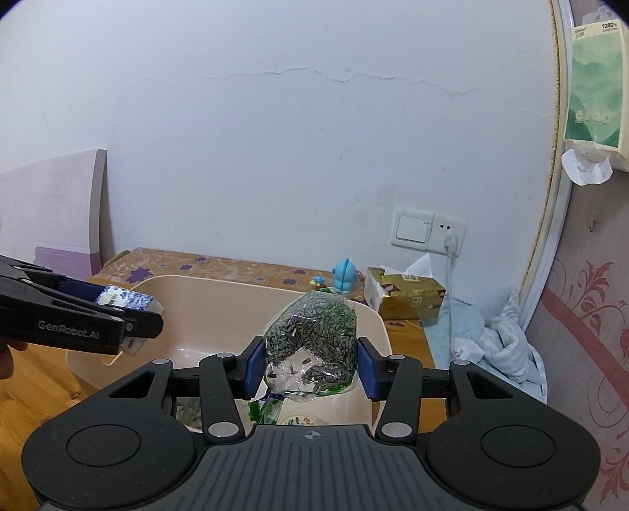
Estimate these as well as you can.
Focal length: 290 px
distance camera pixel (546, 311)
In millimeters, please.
557 millimeters.
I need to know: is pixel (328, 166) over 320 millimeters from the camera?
Yes.
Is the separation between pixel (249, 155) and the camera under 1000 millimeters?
Yes.
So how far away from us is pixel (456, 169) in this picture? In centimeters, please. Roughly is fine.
56 centimeters.
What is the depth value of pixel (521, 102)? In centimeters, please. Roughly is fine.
46 centimeters.
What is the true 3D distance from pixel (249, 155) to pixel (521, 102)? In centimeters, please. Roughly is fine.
66 centimeters.
